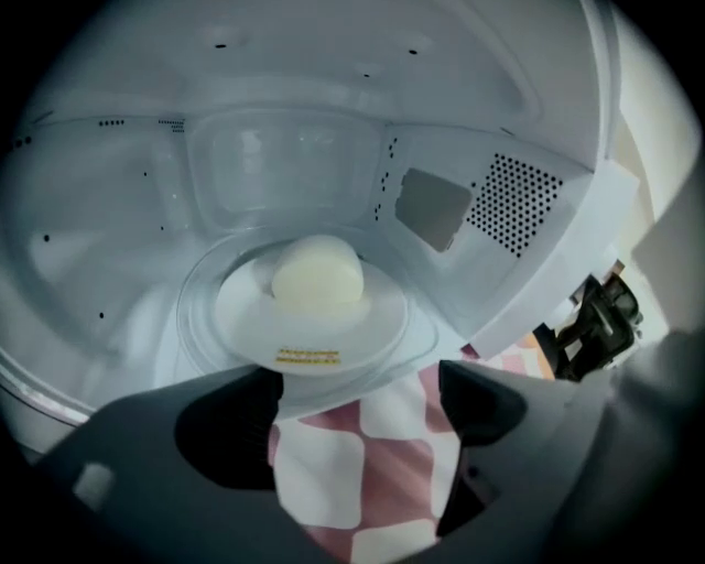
Input: Give me the range from the camera to the pale bun at (x=318, y=273).
Output: 0.145 metres
Input: Give me the range from the camera to the dish at (x=321, y=325).
Output: 0.145 metres
Input: Give me the range from the camera to the spot at pixel (x=262, y=217).
Output: 0.245 metres
Input: Give me the range from the camera to the spot at pixel (x=329, y=152).
Output: 0.215 metres
Input: Give me the range from the camera to the spot at pixel (x=318, y=228).
Output: 0.261 metres
Input: Give me the range from the camera to the spot at pixel (x=390, y=260).
Output: 0.223 metres
Input: Which one is more in the foreground, the spot at pixel (x=431, y=368) or the spot at pixel (x=302, y=329)?
Output: the spot at pixel (x=302, y=329)
Input: Where along the depth axis is the spot at pixel (x=248, y=250), counting from the camera?
Output: 0.205 metres
